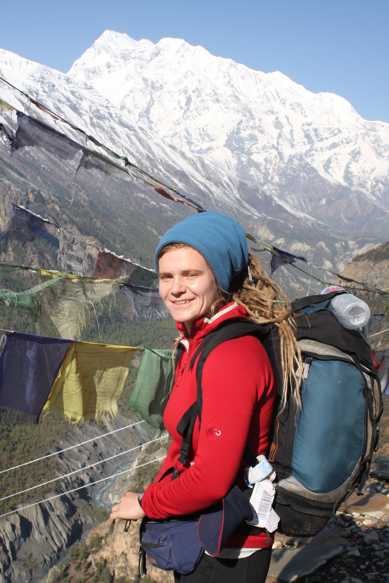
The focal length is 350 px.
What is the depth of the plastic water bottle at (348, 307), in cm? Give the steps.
Endpoints: (331, 286), (363, 326)
True size ≈ 22.0 cm
Size in pixels = √((363 - 331)² + (326 - 286)²) = 51 px
Depth = focal length · true size / size in pixels = 350 · 22.0 / 51 = 151.0 cm
